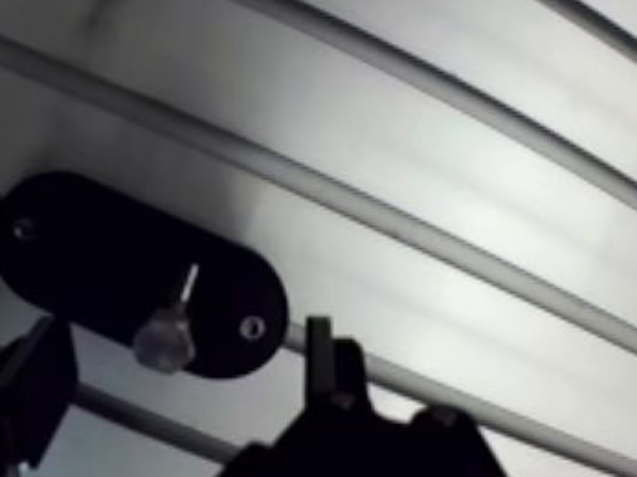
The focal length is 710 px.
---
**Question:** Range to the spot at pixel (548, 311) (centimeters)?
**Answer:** 25.1 cm

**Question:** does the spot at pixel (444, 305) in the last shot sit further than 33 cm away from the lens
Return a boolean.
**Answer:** false

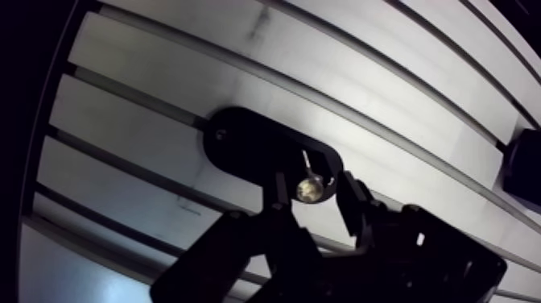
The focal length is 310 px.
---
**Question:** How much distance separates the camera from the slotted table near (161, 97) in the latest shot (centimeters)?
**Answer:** 20.3 cm

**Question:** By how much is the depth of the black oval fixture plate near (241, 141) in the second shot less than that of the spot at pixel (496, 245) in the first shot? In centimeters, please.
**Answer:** 4.1 cm

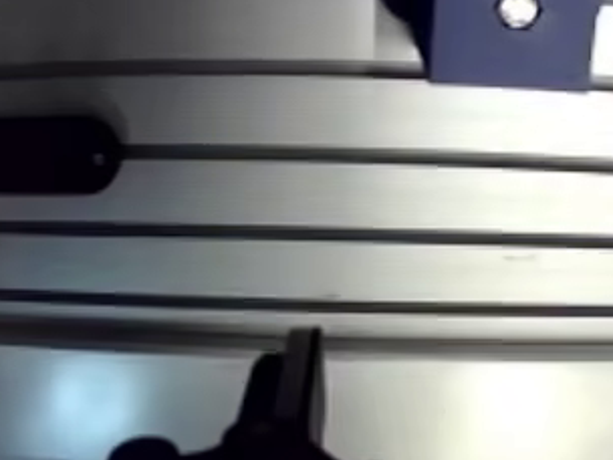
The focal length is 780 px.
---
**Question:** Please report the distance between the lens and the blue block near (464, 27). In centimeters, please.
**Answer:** 32.5 cm

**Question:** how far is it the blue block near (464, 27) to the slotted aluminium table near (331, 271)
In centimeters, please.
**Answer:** 18.9 cm

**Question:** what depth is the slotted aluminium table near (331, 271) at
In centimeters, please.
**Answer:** 46.6 cm

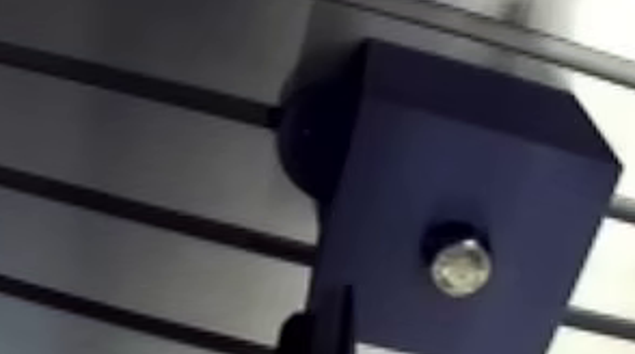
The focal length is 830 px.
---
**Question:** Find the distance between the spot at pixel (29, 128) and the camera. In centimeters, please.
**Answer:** 30.4 cm

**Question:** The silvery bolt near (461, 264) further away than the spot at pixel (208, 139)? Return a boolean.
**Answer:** false

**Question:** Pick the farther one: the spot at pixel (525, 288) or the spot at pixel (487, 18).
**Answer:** the spot at pixel (487, 18)

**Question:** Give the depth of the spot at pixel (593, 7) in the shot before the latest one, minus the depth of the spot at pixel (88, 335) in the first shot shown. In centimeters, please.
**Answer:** 8.6 cm

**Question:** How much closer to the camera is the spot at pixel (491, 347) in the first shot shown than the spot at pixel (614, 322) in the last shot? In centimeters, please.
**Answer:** 7.1 cm

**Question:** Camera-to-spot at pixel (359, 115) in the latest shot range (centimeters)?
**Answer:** 21.9 cm

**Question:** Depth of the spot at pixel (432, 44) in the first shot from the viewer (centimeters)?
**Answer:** 23.2 cm

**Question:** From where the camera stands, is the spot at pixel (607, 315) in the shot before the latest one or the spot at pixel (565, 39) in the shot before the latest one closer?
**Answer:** the spot at pixel (565, 39) in the shot before the latest one

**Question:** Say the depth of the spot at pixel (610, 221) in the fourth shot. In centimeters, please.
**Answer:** 29.8 cm

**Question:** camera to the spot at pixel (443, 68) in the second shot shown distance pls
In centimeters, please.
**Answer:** 22.1 cm

